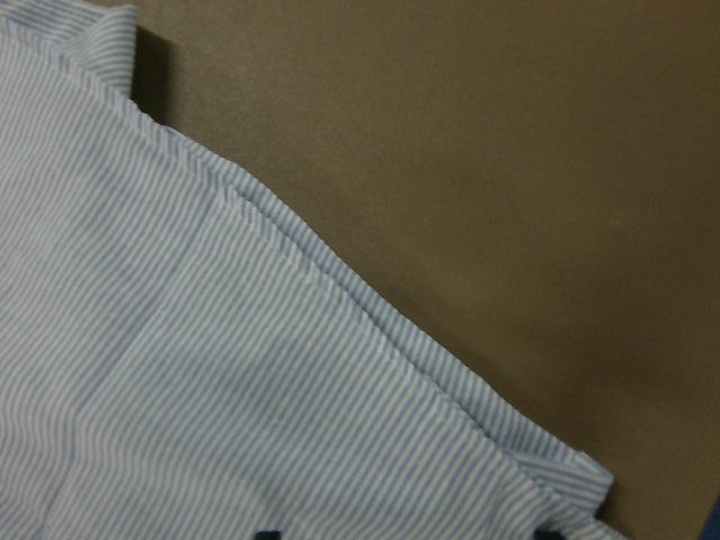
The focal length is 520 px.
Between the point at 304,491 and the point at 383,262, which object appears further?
the point at 383,262

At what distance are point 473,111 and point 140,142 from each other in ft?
0.354

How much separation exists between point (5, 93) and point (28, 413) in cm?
11.2

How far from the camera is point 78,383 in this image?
0.160 metres

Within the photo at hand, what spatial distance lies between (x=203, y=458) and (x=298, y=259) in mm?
65

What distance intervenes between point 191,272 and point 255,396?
0.144 feet

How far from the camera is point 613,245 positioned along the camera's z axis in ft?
0.504

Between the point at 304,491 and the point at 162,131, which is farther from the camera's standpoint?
the point at 162,131

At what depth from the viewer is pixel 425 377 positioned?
14.9 centimetres

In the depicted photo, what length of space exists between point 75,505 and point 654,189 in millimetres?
200

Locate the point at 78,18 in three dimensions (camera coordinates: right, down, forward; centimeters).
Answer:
(-10.3, -9.1, 18.9)

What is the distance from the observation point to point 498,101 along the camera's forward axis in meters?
0.164

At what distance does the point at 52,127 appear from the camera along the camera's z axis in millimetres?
174

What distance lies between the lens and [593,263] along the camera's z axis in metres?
0.154

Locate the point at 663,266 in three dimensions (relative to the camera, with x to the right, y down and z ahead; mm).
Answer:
(88, -1, 151)

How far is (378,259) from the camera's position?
0.166m

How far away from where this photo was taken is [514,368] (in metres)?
0.156

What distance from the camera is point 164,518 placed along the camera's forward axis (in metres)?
0.154

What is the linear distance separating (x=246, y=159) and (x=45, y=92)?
0.236 feet

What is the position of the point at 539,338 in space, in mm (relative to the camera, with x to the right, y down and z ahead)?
(53, 21, 155)
